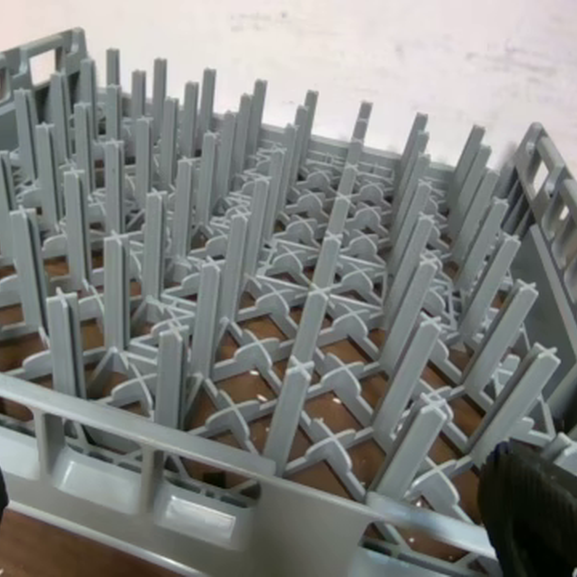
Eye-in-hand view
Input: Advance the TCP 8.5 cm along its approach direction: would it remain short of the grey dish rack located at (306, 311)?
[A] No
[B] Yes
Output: [B]
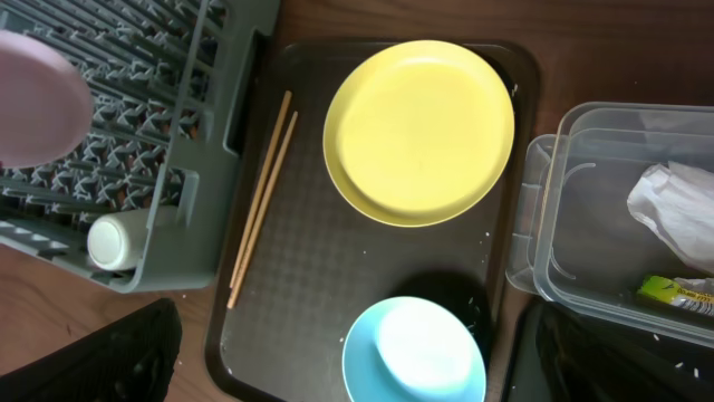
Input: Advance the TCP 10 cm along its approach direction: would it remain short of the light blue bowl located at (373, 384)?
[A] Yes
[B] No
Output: [A]
